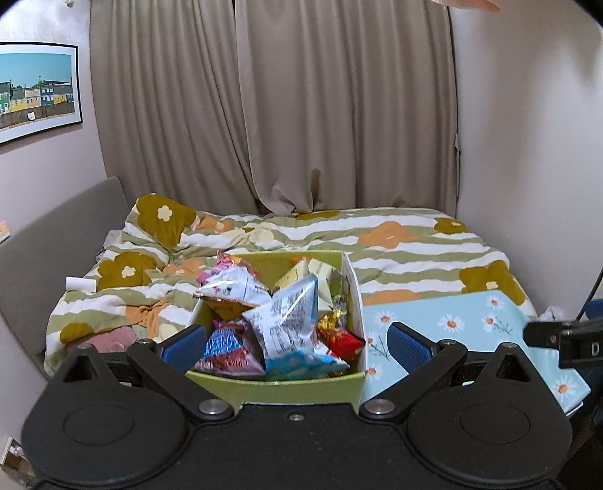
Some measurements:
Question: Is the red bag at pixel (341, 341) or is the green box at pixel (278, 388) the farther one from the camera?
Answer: The red bag.

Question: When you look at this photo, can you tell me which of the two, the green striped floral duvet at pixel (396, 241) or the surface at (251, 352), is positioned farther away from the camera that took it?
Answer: The green striped floral duvet at pixel (396, 241).

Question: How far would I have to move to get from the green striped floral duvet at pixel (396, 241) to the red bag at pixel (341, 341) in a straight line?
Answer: 932mm.

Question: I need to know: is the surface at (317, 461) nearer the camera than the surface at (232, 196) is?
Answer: Yes.

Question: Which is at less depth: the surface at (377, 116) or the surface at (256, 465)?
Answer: The surface at (256, 465).

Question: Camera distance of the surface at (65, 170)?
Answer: 1041mm.

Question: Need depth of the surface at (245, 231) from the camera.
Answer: 1311mm.

